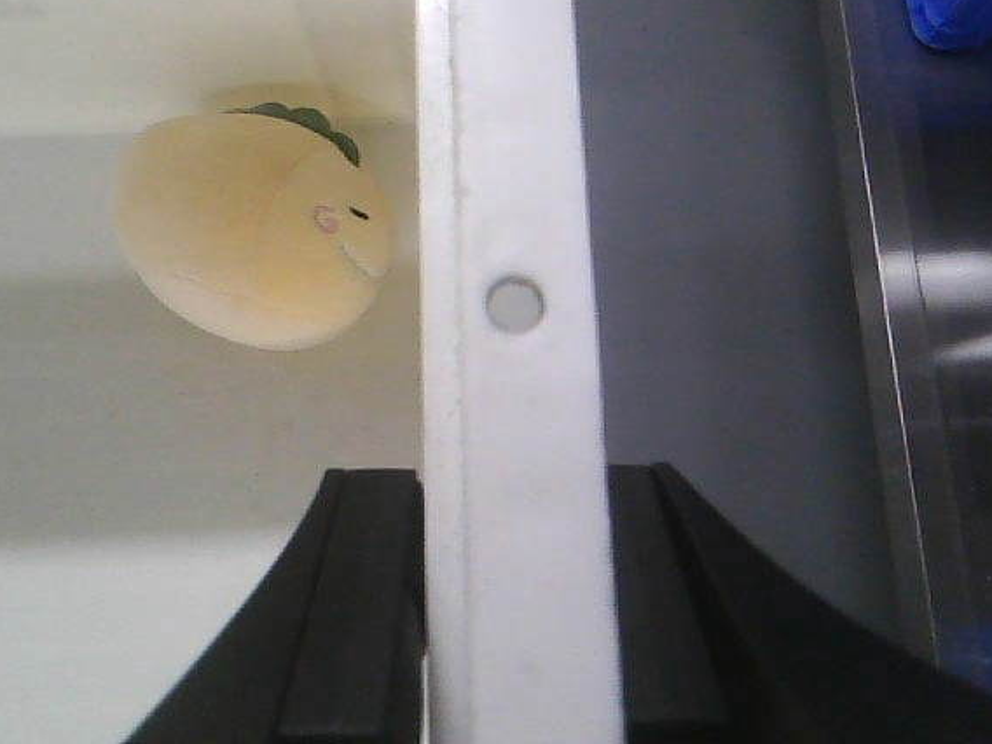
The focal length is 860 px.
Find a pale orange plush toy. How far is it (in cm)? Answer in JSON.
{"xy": [254, 224], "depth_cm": 27.1}
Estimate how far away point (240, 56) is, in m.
0.28
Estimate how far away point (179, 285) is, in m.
0.28
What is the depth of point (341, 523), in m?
0.10
